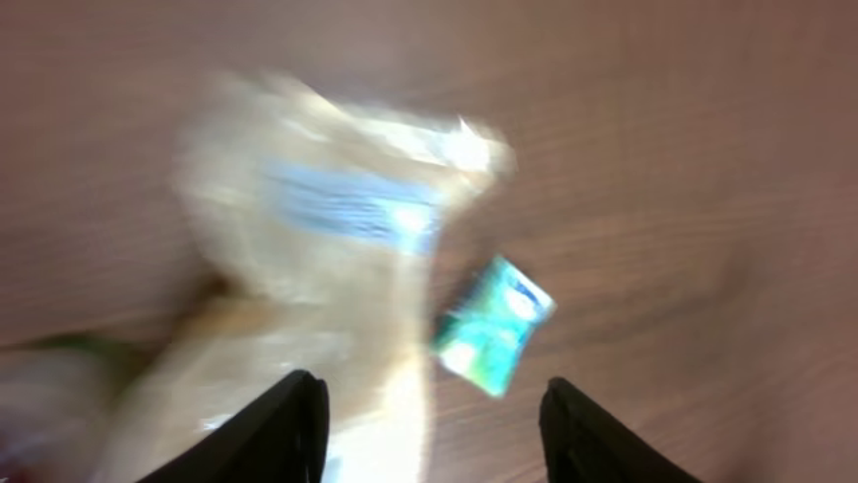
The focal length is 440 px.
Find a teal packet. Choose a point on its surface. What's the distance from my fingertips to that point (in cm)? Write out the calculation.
Where the fingertips would meet: at (426, 396), depth ≈ 9.5 cm
Teal packet: at (489, 324), depth ≈ 27.9 cm
Forward = object depth − fingertip depth = 27.9 − 9.5 = 18.4 cm
Right of the fingertips ≈ 3.9 cm
Down from the fingertips ≈ 1.8 cm
Total distance = √(forward² + right² + down²) = √(18.4² + 3.9² + 1.8²) = 18.9 cm
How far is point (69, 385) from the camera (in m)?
0.240
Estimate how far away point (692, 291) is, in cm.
36.0
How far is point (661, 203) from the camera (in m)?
0.346
